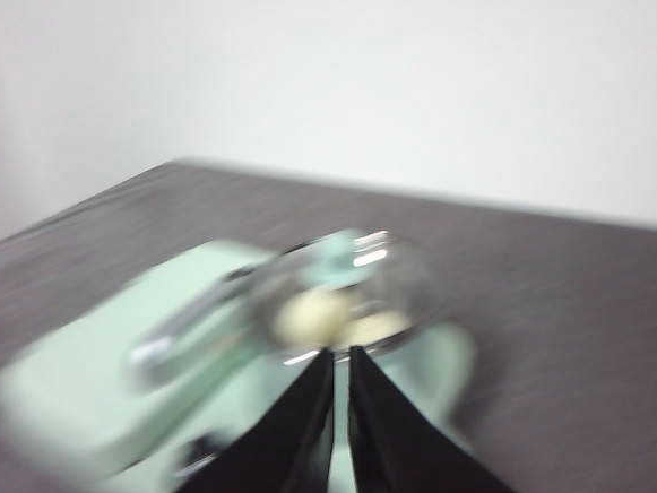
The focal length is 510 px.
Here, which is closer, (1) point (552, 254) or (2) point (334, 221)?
(1) point (552, 254)

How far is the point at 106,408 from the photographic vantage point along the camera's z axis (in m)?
0.402

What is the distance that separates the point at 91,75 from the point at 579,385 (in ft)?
3.842

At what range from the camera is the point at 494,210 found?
786mm

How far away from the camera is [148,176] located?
1.073m

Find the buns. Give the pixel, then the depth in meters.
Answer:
(313, 316), 0.417 meters

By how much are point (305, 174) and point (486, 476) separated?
3.046 ft

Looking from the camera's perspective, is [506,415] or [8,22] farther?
[8,22]

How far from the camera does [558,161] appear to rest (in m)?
0.725

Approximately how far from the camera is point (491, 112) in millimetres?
745

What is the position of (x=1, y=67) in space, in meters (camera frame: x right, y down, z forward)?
(-0.860, -0.473, 1.359)

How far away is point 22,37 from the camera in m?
1.248

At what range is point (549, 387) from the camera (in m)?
0.480

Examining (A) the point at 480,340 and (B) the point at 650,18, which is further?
(B) the point at 650,18

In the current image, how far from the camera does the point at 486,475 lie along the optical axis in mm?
72

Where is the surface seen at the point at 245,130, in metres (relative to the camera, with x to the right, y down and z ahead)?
(-0.163, -0.229, 1.010)

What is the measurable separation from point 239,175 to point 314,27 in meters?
0.330

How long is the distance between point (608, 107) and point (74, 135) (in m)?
1.215
